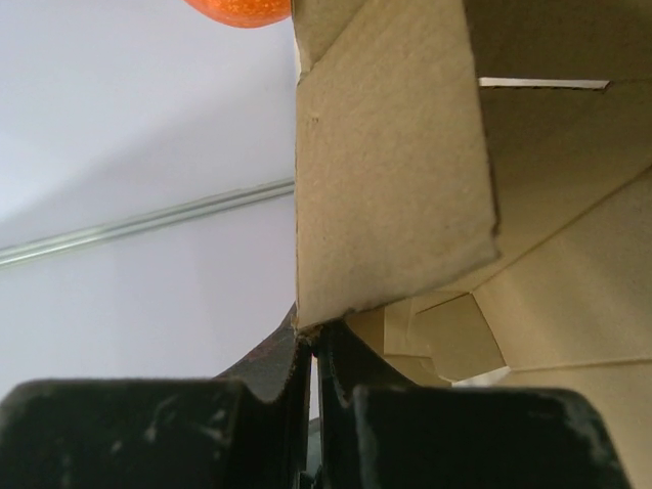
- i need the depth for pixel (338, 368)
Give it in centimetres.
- 8.1 cm
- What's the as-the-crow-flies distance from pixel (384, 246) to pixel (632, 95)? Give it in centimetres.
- 9.9 cm
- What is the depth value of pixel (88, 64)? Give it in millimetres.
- 532 mm
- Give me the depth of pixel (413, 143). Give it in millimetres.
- 75 mm
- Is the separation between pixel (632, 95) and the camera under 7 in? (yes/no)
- Yes
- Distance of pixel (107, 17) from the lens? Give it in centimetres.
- 48.7 cm
